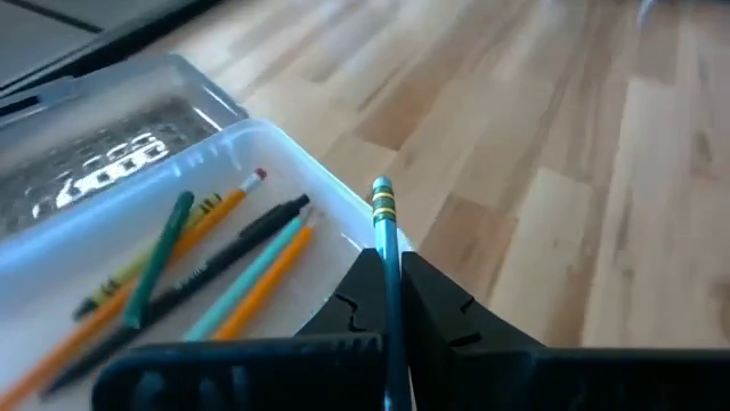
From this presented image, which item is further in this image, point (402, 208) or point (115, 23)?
point (115, 23)

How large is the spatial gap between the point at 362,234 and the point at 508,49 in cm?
23.5

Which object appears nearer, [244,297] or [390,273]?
[390,273]

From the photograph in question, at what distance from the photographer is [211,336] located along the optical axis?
6.82 inches

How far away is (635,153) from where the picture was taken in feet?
0.797

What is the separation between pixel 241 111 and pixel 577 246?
23.9 centimetres

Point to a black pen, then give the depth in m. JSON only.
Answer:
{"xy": [217, 262], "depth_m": 0.195}

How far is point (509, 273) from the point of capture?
19.2cm

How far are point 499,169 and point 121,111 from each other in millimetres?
280

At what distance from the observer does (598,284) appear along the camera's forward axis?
0.613 ft

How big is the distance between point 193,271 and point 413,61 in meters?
0.240

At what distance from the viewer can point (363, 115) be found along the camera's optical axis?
0.273 m

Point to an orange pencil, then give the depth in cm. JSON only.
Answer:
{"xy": [116, 304], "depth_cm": 18.2}

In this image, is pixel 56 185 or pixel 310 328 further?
pixel 56 185

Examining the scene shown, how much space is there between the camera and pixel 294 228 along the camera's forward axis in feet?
0.682

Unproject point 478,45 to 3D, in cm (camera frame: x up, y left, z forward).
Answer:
(14.7, -9.9, 33.0)

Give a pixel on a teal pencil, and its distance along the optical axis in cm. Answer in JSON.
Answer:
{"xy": [388, 268], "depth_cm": 9.3}

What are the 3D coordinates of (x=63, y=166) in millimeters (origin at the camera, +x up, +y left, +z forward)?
(29, 204, 245)

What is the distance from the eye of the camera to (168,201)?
219 mm

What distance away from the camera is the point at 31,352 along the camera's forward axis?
0.171 m
